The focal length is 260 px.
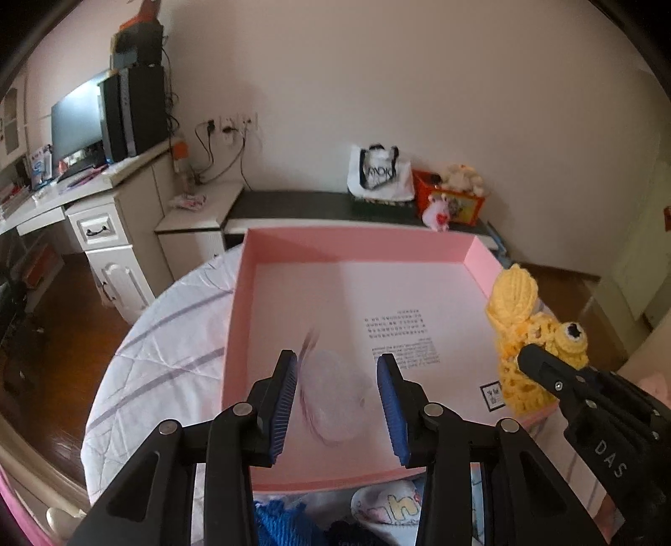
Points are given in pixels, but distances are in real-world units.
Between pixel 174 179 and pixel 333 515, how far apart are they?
1.21 meters

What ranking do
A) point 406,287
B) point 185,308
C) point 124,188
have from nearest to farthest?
point 185,308, point 406,287, point 124,188

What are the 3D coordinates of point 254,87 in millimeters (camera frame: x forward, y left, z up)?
(776, 328, 823)

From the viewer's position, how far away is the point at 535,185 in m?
1.12

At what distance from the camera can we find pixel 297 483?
149 mm

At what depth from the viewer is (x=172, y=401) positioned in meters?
0.18

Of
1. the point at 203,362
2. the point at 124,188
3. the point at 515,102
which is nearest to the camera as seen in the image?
the point at 203,362

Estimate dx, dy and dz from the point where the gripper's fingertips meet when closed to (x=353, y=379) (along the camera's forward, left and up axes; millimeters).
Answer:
(89, -15, -39)

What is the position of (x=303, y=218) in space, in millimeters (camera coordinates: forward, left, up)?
(981, 127, 290)

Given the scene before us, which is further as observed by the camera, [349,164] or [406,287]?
[349,164]

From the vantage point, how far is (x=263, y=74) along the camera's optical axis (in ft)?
2.43

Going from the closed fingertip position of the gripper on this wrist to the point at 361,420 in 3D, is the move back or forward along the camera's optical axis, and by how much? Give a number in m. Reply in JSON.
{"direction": "forward", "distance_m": 0.064}

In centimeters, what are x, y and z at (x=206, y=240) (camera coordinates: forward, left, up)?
(85.1, 46.4, 19.0)

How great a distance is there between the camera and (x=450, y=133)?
96.0cm

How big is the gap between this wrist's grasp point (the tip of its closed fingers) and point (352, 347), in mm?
114

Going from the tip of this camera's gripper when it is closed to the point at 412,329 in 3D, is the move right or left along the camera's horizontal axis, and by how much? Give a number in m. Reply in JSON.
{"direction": "right", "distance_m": 0.077}

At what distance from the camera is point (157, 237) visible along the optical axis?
83.7 cm

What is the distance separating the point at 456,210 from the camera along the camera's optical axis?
1037 mm

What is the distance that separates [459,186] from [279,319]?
43.45 inches

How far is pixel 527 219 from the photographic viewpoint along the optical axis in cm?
129.2

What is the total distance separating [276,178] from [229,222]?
13.08 inches

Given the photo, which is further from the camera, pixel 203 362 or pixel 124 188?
pixel 124 188

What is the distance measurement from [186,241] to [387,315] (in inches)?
33.52

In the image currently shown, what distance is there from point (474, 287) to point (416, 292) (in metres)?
0.09

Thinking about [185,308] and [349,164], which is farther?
[349,164]

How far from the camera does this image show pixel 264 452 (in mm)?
64
